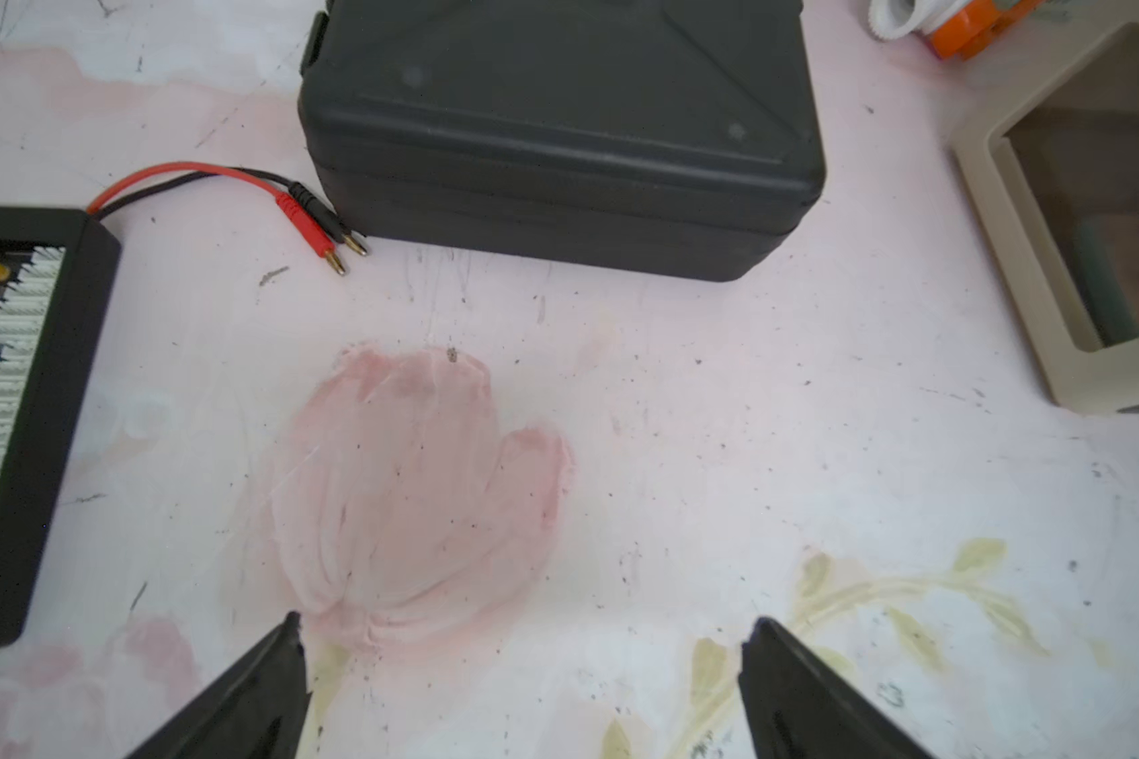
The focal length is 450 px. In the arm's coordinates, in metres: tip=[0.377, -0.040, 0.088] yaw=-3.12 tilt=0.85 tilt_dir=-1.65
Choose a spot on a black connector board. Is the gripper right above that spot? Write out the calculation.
Black connector board: at (26, 320)
Going straight down, the gripper lands at: (504, 621)
Offset right in the image ≈ -0.170 m
Offset up in the image ≈ 0.093 m
Image right, in the arm's axes = (cos(yaw), sin(yaw)) = (cos(-3.12), sin(-3.12)) = (-1.000, -0.022)
Image up, in the arm's axes = (-sin(yaw), cos(yaw)) = (0.022, -1.000)
Move = offset right × image right + offset up × image up = -0.170 × (-1.000, -0.022) + 0.093 × (0.022, -1.000) = (0.172, -0.089) m
Target = tip + move = (0.377, -0.040) + (0.172, -0.089) = (0.549, -0.129) m
Length of the move = √(0.172² + (-0.089)²) = 0.194 m
Lined up (within 0.02 m)? 0.194 ≥ 0.02, so no
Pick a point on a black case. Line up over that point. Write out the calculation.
Black case: at (604, 132)
Going straight down, the gripper lands at: (504, 621)
Offset right in the image ≈ 0.026 m
Offset up in the image ≈ 0.140 m
Image right, in the arm's axes = (cos(yaw), sin(yaw)) = (cos(-3.12), sin(-3.12)) = (-1.000, -0.022)
Image up, in the arm's axes = (-sin(yaw), cos(yaw)) = (0.022, -1.000)
Move = offset right × image right + offset up × image up = 0.026 × (-1.000, -0.022) + 0.140 × (0.022, -1.000) = (-0.023, -0.141) m
Target = tip + move = (0.377, -0.040) + (-0.023, -0.141) = (0.354, -0.181) m
Length of the move = √((-0.023)² + (-0.141)²) = 0.143 m
Lined up before moving (within 0.02 m)? 0.143 ≥ 0.02, so no
